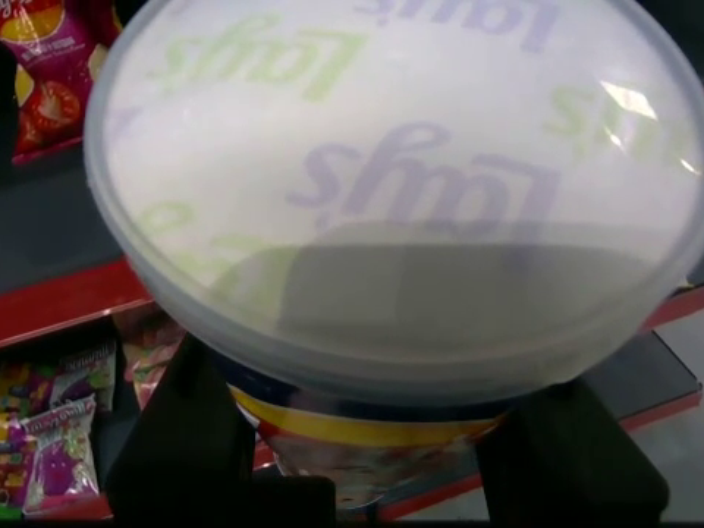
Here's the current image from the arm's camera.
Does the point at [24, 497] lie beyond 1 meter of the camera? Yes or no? no
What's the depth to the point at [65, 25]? 0.403 meters
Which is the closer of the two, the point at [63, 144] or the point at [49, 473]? the point at [63, 144]
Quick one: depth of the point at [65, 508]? 0.612 meters
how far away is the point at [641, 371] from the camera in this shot 1.155 meters
